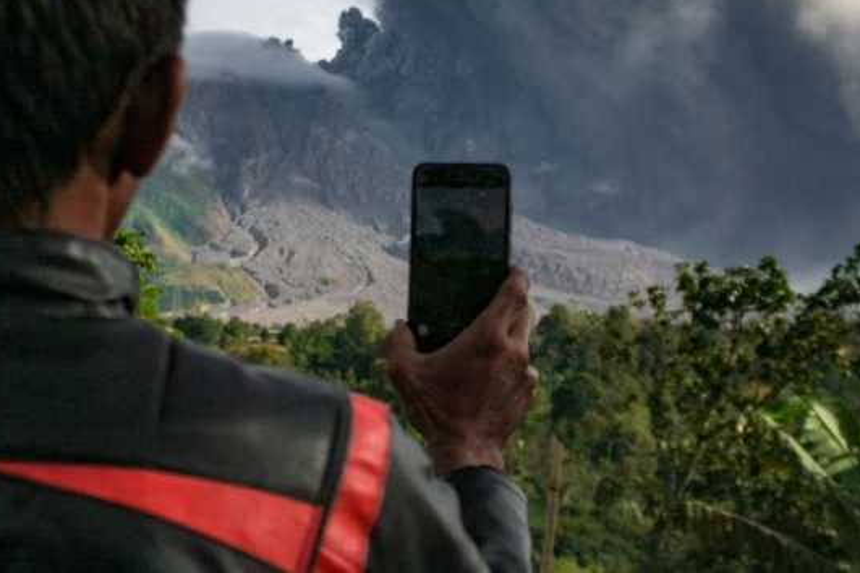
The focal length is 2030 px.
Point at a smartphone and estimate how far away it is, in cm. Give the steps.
Position in the image: (455, 246)
Opposite edges: (436, 348), (472, 164)
Size in pixels = sqrt((472 - 436)^2 + (348 - 164)^2) = 187 px
Physical size ≈ 13.0 cm
Depth = focal length * physical size / size in pixels = 2030 * 13.0 / 187 = 141.1 cm
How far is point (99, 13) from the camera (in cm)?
106.5
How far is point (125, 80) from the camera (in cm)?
108.1
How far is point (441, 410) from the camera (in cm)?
125.7
